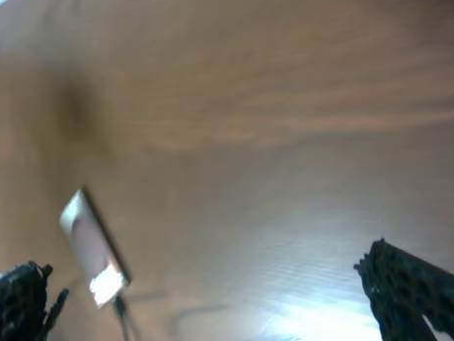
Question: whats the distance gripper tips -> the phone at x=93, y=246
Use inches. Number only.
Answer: 16.4

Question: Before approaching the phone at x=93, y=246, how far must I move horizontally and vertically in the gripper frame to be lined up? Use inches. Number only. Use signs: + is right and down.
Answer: (-5.9, 9.5)

